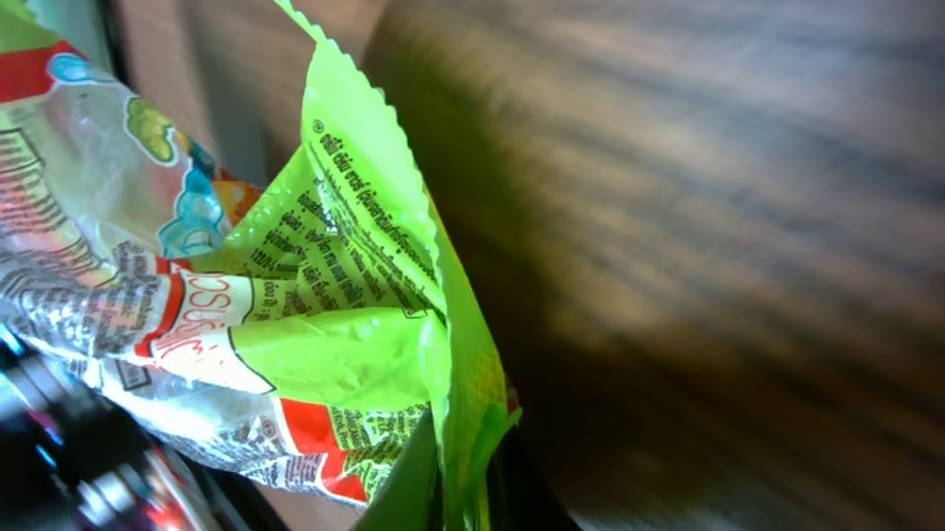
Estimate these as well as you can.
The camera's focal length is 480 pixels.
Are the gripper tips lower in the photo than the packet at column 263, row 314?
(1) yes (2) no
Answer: (1)
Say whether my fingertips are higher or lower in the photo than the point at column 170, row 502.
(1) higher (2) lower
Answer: (1)
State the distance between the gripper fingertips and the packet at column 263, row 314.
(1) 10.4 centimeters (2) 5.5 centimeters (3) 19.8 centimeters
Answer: (2)
